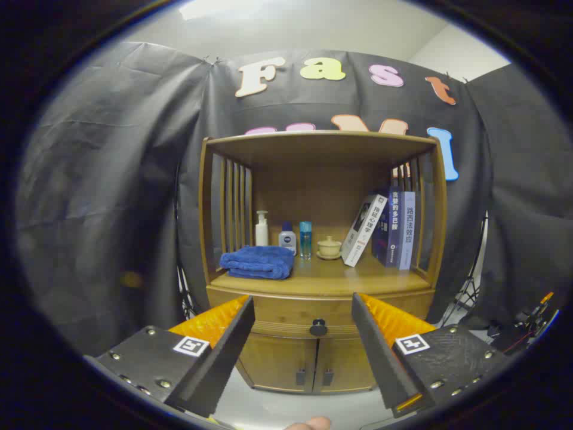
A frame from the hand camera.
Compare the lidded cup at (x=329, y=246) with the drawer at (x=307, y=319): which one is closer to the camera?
the drawer
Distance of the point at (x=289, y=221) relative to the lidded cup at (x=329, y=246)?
17.4 cm
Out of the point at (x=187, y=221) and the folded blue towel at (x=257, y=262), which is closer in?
the folded blue towel at (x=257, y=262)
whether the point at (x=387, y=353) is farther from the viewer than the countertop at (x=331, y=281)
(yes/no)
no
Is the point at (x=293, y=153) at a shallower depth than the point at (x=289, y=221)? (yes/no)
yes
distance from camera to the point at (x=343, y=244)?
66.7 cm
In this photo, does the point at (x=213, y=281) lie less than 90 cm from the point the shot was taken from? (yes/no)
yes
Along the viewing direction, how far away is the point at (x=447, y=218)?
68.6 cm
